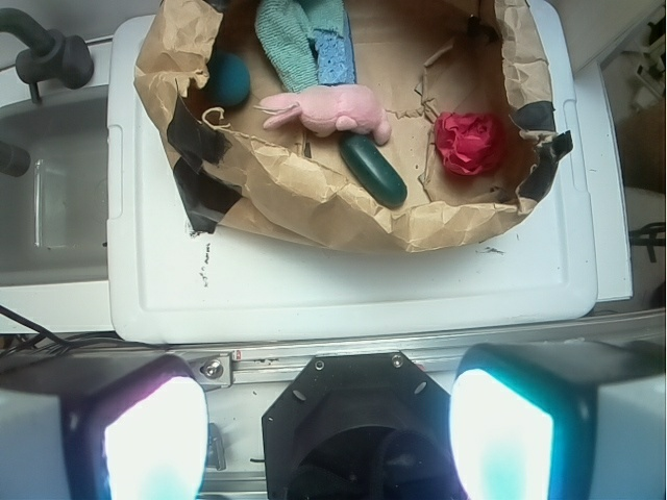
Tell me: pixel (394, 120) or pixel (469, 144), which is nearer the camera? -> pixel (469, 144)
Tell me how far into the scene pixel (225, 463) sits, measured from the camera. I need it in cm. Number only. -> 28.4
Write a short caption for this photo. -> A robot gripper faces a crumpled paper bag holding a few small, colourful items on a white surface beside a sink.
Tell me the distance between the camera and the plush at (330, 109). I need it in cm. Number only. -> 25.5
Camera-to-white lid at (344, 298) range, in cm? Number only. -> 28.4
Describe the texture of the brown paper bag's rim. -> The rim is crumpled and creased, with patches of black tape stuck to it.
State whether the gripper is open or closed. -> Open
